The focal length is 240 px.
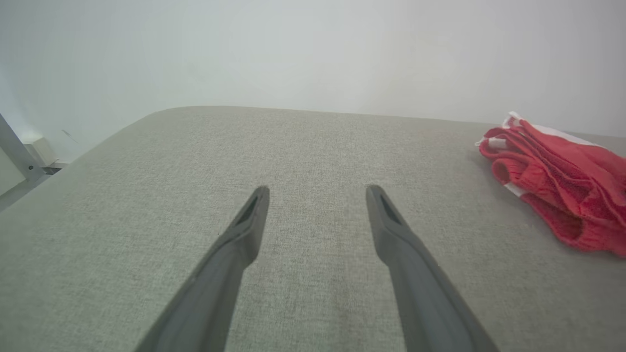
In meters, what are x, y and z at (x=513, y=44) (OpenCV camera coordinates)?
(0.414, -0.296, 0.474)

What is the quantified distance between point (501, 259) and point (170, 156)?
34.8 centimetres

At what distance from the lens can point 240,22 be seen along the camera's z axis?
19.74 inches

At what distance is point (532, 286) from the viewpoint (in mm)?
163

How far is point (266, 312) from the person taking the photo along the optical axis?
15.2 cm

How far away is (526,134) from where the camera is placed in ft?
0.719

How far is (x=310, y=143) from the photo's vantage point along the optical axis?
304 mm

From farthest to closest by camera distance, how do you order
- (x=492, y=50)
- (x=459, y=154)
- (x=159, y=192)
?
(x=492, y=50), (x=459, y=154), (x=159, y=192)

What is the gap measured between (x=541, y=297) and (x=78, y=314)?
1.032 feet

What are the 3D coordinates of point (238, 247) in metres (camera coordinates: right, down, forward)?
(-0.025, 0.020, 0.079)

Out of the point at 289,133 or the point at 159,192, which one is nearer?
the point at 159,192

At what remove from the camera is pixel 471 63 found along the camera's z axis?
1.655ft

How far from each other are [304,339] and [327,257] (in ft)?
0.183

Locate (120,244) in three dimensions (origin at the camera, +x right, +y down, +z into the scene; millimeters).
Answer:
(-158, 48, 188)

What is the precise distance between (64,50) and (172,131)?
21.31 inches

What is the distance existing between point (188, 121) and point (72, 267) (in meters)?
0.264

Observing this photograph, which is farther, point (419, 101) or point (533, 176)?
point (419, 101)

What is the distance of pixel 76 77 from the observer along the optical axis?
59.7 cm

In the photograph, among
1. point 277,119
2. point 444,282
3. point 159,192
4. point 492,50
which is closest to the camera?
point 444,282

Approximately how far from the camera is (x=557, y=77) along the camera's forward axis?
498 mm

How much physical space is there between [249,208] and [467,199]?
214 millimetres

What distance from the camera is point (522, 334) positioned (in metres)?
0.142

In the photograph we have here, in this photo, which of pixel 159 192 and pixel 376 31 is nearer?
pixel 159 192
